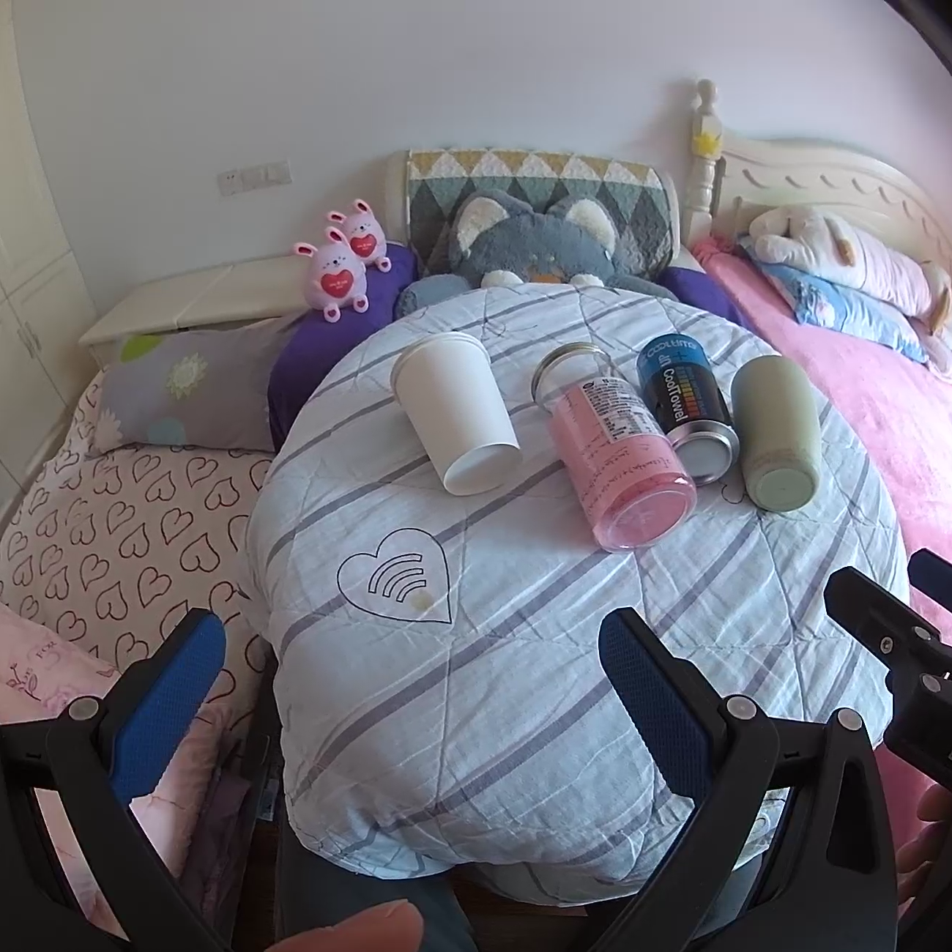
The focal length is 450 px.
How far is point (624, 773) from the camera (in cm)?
16.8
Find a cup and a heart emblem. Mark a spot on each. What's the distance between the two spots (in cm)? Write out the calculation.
Cup: pixel (445, 388), depth ≈ 28.0 cm
Heart emblem: pixel (400, 580), depth ≈ 25.6 cm
Difference across the image ≈ 11.9 cm
Depth difference = 28.0 - 25.6 = 2.4 cm
Total distance = √(difference across the image² + depth difference²) = √(11.9² + 2.4²) = 12.1 cm
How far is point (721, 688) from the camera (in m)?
0.185
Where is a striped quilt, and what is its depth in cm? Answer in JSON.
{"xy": [453, 718], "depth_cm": 20.1}
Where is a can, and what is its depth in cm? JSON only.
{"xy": [681, 391], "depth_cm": 26.7}
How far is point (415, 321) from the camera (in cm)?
45.3
